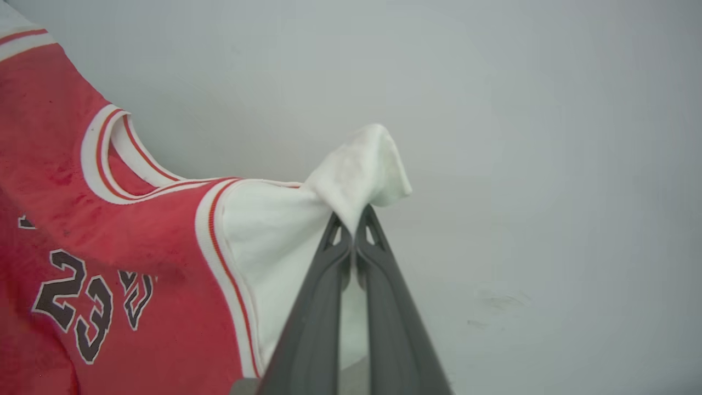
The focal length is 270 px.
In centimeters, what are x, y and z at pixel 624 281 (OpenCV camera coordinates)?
(53.5, 16.9, 49.5)

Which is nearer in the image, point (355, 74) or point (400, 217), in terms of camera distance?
point (355, 74)

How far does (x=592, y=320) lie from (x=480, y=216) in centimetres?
31.7

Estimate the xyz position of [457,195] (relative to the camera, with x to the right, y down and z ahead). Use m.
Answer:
(0.202, 0.001, 0.500)

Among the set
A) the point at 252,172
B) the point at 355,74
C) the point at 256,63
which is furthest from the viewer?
the point at 252,172

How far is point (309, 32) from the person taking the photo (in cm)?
42.8

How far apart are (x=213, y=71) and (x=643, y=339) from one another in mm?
923

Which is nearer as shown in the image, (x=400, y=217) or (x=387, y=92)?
(x=387, y=92)

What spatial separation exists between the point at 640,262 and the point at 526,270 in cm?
19.8

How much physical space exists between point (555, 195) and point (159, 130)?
30.80 inches

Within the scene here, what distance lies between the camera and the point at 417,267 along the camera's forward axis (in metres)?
0.584

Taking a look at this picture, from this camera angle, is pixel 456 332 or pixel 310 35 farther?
pixel 456 332

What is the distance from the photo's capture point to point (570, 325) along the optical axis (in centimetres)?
49.9

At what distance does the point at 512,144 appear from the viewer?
0.441 meters

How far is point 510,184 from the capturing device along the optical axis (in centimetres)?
47.0

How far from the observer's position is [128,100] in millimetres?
565

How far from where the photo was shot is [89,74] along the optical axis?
1.863ft

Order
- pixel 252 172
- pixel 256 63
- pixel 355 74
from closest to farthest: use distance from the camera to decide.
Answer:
pixel 256 63 → pixel 355 74 → pixel 252 172

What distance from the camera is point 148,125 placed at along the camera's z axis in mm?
568

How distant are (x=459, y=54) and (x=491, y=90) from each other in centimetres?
7.4

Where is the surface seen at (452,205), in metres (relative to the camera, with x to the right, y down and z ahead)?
(0.197, 0.020, 0.511)

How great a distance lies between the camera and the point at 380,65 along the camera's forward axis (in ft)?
1.409

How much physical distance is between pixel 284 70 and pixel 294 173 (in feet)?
0.683
